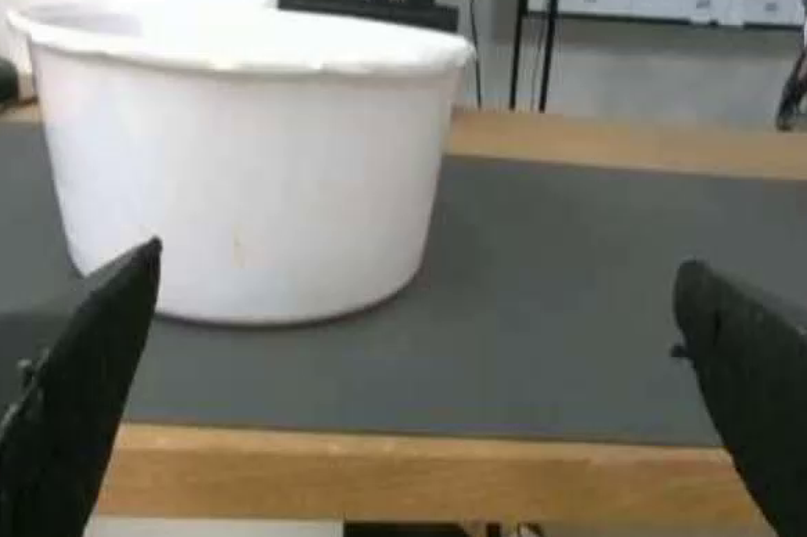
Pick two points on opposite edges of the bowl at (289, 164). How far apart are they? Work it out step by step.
Physical size ≈ 18.6 cm
Opposite edges: (50, 160), (439, 168)
Apparent size = √((439 - 50)² + (168 - 160)²) = 389 px
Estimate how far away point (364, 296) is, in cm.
34.1
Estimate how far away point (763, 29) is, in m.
2.995
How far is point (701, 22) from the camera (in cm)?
294.3
